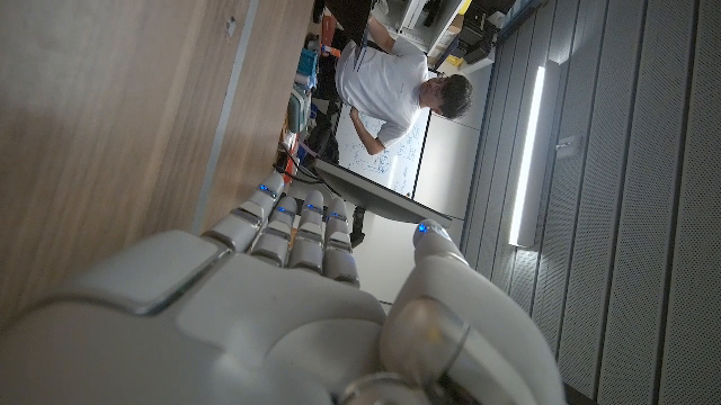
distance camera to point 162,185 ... 0.18m
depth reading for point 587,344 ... 1.24m
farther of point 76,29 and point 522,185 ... point 522,185
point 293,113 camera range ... 0.64m
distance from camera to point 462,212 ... 2.46m
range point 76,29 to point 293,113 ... 0.56m
